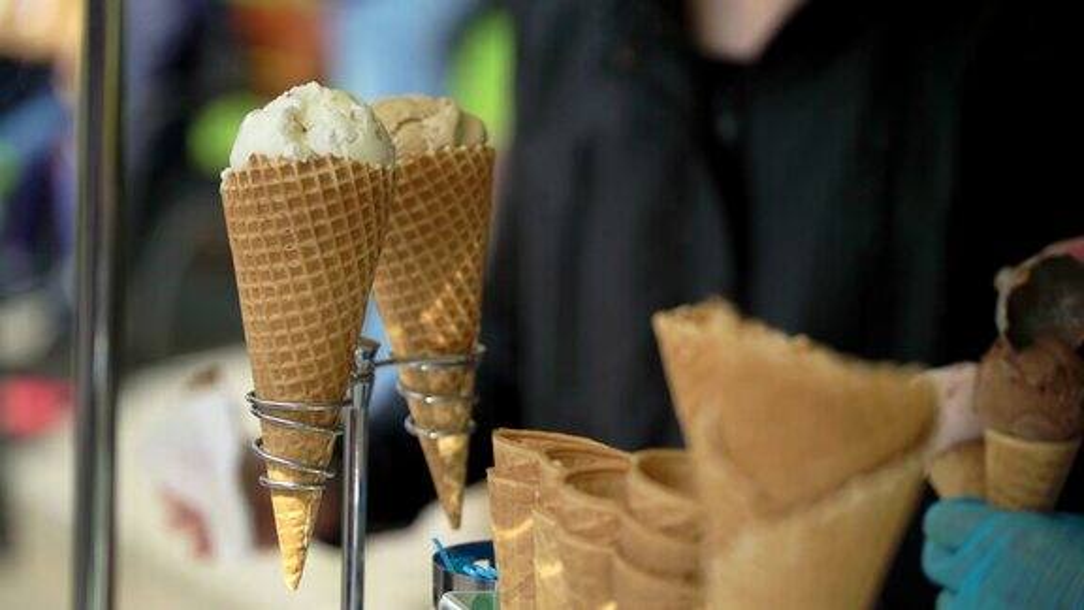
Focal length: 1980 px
<question>What's the actual width across the wire cone holder ring at pixel (431,396) in millimeters?</question>
<answer>32</answer>
<question>How long is the waffle cone at pixel (302,302), measured along its longest visible side in millimeters?</question>
<answer>151</answer>
<question>What distance is the white ice cream scoop at pixel (313,128) from the camera at in millimeters?</question>
<answer>697</answer>
